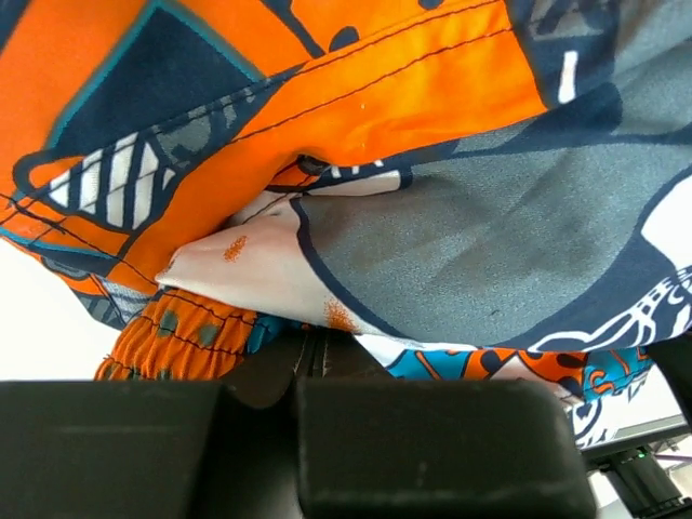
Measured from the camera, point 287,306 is 10.6cm away.
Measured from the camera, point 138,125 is 9.6cm away.
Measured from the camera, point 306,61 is 9.3cm away.
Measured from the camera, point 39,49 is 8.3cm away.
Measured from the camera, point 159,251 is 11.4cm away.
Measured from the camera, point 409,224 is 11.0cm away.
